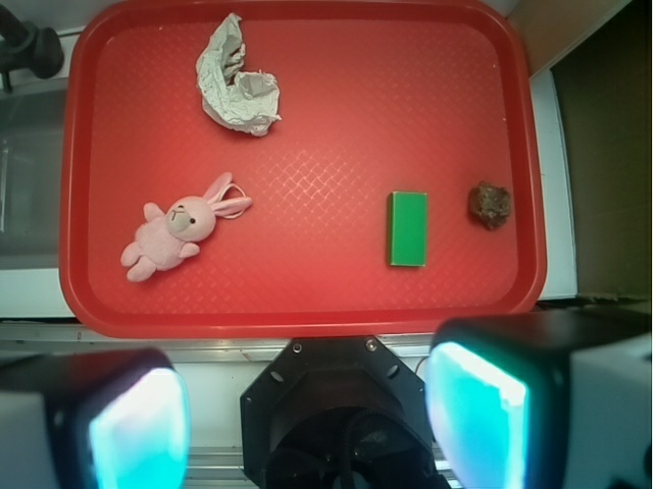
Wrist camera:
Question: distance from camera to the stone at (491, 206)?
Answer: 27.8 cm

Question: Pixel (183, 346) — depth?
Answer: 28.1 cm

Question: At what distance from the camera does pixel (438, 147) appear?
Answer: 30.0 cm

